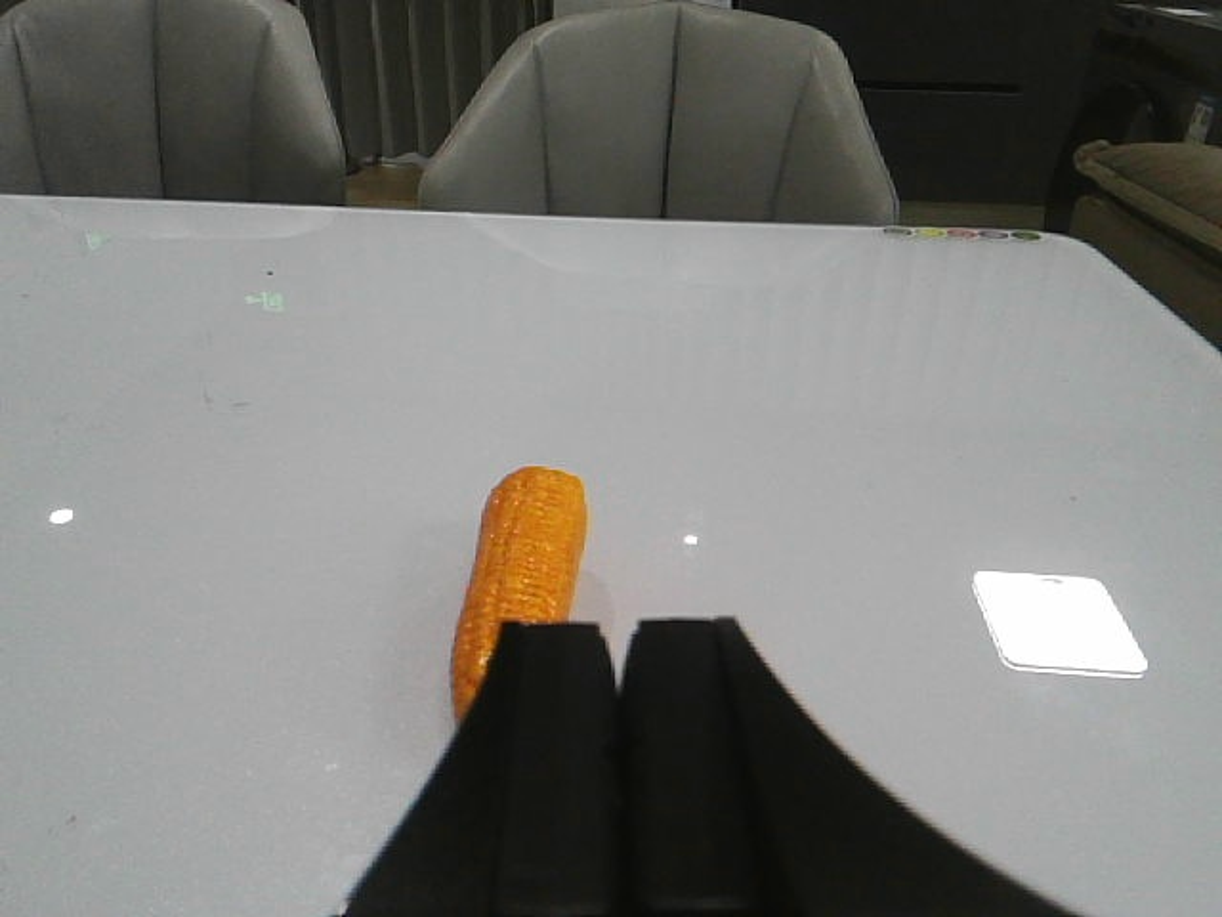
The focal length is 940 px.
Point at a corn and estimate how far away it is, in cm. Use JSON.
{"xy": [522, 564], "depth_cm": 34.0}
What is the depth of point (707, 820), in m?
0.084
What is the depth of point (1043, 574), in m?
0.419
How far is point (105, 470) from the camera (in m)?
0.469
